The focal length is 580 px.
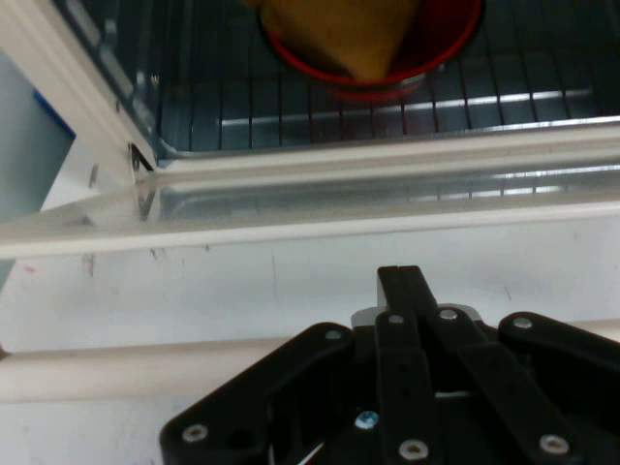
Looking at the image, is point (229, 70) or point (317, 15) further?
point (229, 70)

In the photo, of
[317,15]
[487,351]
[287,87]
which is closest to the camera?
[487,351]

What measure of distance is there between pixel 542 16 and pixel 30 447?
0.516m

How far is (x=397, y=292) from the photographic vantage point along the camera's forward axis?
16.9 cm

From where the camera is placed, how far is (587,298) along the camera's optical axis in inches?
16.73

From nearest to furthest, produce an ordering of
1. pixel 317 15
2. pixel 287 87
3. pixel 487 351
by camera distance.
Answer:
1. pixel 487 351
2. pixel 317 15
3. pixel 287 87

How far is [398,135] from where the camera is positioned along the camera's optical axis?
0.465 meters

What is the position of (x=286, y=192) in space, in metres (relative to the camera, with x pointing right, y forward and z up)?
(-0.019, 0.467, 0.032)

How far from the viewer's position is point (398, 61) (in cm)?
44.7

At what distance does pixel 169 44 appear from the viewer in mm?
478

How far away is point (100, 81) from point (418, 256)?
0.841 feet

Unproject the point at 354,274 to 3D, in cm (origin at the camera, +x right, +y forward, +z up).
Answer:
(3.4, 45.3, -3.3)

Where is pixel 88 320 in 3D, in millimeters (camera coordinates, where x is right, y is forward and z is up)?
(-174, 462, -69)

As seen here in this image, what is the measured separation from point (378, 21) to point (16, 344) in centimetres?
36.8

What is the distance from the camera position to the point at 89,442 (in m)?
0.422

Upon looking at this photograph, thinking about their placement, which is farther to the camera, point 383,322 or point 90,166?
point 90,166

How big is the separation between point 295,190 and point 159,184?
0.106 metres

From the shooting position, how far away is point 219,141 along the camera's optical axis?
0.474 meters

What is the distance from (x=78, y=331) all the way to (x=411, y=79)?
1.026ft

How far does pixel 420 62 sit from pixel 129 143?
0.731 feet

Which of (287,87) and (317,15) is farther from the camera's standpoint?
(287,87)

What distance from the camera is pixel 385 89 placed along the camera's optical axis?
407mm

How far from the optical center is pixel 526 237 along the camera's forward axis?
0.450 meters
